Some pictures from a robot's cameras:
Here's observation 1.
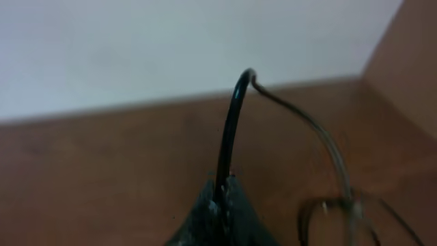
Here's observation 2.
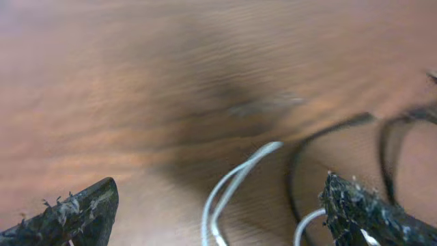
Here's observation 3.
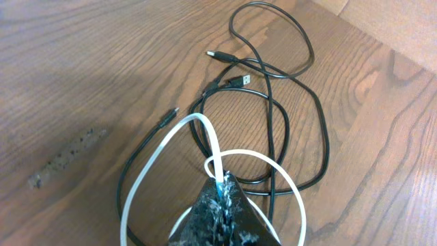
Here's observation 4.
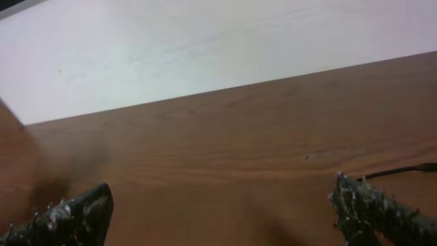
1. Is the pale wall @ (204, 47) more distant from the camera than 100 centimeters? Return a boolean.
False
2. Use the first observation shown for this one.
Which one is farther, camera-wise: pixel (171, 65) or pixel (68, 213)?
Farther: pixel (171, 65)
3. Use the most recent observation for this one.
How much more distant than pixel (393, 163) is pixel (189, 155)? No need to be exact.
13 centimeters behind.
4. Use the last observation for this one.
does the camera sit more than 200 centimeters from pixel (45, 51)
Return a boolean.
False
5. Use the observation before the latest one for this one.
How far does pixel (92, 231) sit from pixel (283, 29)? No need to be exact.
Straight line: 40 centimeters.
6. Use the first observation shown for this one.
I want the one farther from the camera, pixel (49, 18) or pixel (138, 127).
Pixel (138, 127).
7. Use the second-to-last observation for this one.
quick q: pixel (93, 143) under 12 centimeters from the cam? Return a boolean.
False
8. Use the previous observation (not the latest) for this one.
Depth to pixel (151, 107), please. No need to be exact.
Estimated at 27 centimeters.
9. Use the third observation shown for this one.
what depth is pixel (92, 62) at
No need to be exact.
Roughly 29 centimeters from the viewpoint.
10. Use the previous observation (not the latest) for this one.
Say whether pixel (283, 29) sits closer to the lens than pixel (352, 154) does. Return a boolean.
False
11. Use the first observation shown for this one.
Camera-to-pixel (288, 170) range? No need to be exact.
44 centimeters, roughly.
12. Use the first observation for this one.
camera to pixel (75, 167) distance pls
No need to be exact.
Maybe 44 centimeters.
